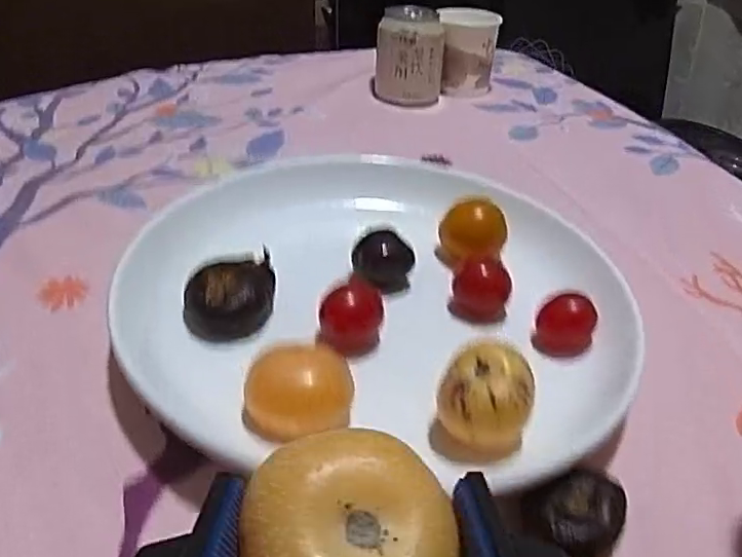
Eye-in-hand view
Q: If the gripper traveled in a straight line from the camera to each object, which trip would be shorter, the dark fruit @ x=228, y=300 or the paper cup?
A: The dark fruit
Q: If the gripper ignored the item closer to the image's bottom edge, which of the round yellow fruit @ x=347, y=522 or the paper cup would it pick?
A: The paper cup
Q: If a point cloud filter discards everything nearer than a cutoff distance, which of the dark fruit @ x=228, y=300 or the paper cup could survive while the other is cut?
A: The paper cup
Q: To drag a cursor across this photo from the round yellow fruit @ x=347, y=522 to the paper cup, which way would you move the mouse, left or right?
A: Right
